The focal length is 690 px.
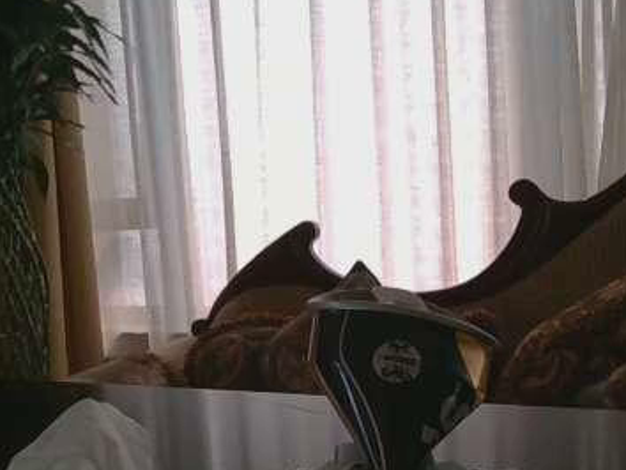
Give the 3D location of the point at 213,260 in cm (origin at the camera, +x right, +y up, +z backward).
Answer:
(-36.6, -9.7, -257.8)

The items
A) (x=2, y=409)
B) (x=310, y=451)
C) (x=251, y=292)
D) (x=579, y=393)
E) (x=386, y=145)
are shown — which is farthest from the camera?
(x=386, y=145)

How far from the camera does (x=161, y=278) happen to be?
2.671m

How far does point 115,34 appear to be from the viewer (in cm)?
268.3

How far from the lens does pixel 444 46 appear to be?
2.234m

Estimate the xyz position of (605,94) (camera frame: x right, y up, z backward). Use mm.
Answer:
(878, 421, -2065)

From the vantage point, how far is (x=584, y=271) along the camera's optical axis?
4.878 ft

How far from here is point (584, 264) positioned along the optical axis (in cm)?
149.7

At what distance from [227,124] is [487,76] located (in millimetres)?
921

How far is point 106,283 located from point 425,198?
1.335 meters

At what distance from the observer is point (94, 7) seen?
2715 mm

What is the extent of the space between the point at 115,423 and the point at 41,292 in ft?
6.407

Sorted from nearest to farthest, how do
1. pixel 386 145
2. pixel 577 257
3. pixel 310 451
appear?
pixel 310 451
pixel 577 257
pixel 386 145

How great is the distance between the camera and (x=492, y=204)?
2.193m

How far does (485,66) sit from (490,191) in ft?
1.284

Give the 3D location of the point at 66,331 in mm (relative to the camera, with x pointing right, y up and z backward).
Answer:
(-950, -374, -2688)

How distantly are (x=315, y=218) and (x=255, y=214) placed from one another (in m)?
0.237

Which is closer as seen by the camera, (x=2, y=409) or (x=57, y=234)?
(x=2, y=409)

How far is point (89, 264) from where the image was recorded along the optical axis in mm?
2705

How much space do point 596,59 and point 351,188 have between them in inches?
33.97

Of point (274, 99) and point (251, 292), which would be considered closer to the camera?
point (251, 292)

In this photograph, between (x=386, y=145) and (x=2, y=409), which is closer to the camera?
(x=2, y=409)

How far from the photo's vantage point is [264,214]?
2.495 meters
